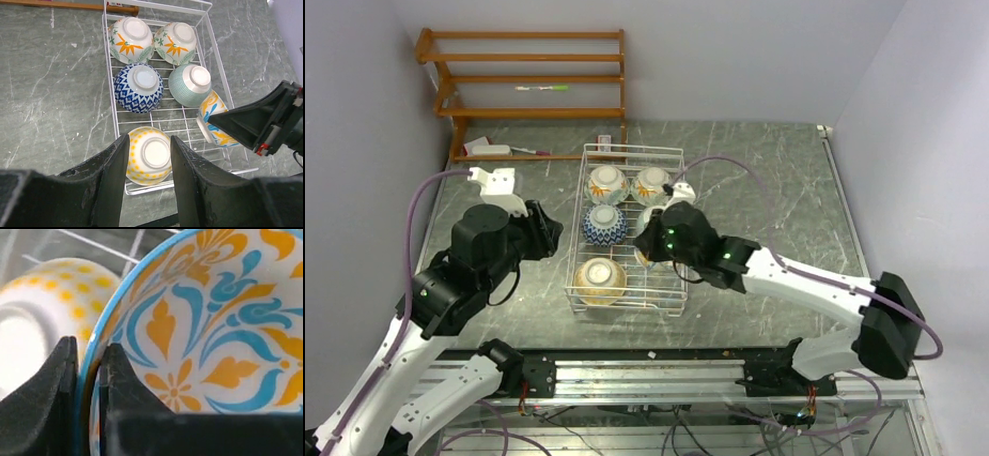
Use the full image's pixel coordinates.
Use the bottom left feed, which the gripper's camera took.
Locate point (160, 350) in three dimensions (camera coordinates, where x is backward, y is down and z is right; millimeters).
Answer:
(-176, 3, 3)

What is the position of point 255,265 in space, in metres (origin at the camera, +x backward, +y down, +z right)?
(-0.167, -0.028, 0.038)

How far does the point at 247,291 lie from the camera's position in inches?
6.93

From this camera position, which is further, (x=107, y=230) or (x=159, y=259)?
(x=107, y=230)

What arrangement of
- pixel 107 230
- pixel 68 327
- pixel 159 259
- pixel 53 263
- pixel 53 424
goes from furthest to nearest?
pixel 107 230, pixel 53 263, pixel 68 327, pixel 159 259, pixel 53 424

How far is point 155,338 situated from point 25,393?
0.083m

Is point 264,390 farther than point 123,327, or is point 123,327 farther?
point 264,390

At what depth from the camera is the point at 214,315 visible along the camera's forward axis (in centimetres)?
18.0

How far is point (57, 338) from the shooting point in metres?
0.239

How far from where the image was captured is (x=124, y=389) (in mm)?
101

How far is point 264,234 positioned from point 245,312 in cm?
3.7

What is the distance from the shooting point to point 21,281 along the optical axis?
10.20 inches

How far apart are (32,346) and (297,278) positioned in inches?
5.53

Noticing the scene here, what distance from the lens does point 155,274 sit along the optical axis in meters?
0.150

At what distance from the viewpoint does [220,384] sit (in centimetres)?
18.9

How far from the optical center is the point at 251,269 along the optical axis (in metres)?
0.168

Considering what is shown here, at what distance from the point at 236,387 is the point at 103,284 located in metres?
0.111

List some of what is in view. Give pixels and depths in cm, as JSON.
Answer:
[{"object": "orange-and-blue bowl", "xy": [243, 322], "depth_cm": 18.4}]
